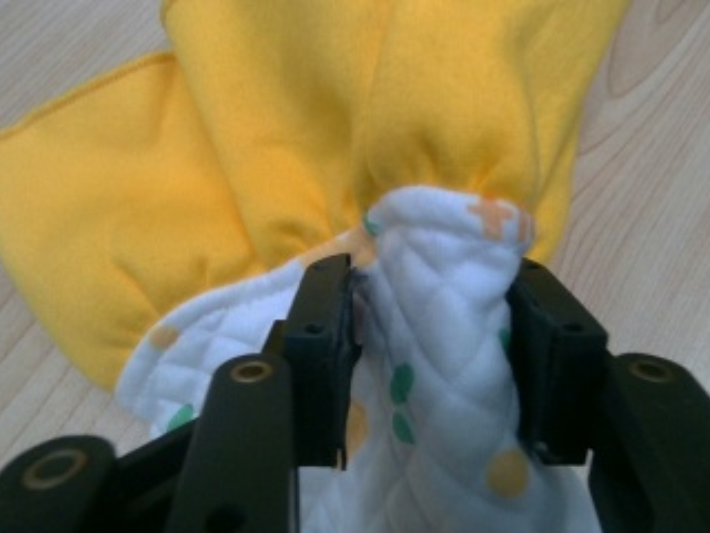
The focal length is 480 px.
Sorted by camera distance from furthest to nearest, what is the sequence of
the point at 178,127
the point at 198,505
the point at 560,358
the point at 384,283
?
1. the point at 178,127
2. the point at 384,283
3. the point at 560,358
4. the point at 198,505

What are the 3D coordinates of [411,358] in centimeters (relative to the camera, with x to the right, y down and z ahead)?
(1.0, 1.7, 8.8)

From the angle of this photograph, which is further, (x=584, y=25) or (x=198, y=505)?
(x=584, y=25)

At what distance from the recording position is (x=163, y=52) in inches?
6.61

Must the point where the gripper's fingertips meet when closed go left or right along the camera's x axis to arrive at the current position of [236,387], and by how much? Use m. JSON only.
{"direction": "left", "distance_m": 0.030}

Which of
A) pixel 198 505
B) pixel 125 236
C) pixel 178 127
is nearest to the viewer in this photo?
pixel 198 505

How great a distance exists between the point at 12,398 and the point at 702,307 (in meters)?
0.22

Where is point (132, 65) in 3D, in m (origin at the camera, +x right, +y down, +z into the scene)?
(-0.076, -0.069, 0.167)

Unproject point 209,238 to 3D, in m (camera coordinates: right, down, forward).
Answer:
(-0.040, -0.008, 0.136)

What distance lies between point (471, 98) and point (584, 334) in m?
0.06

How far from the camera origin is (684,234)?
15.7cm

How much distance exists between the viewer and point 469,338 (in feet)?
0.27

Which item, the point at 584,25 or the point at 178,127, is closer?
the point at 584,25

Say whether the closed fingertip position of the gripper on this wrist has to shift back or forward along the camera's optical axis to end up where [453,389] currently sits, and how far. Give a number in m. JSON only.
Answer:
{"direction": "back", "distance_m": 0.032}

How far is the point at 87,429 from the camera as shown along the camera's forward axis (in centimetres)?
14.5

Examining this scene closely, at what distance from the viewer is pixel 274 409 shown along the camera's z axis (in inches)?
2.45

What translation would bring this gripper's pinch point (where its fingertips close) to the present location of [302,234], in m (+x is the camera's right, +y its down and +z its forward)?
(-0.027, -0.016, 0.013)

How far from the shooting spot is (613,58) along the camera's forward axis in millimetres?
172

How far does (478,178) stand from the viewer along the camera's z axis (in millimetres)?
96

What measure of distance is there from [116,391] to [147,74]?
0.345 feet

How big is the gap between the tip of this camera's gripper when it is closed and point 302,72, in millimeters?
62

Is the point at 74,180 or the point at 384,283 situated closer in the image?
the point at 384,283

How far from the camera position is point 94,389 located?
0.15m

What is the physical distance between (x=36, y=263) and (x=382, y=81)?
0.10 meters

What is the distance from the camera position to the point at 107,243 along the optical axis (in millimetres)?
130

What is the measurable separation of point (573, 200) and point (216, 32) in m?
0.12

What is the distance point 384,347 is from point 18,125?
148mm
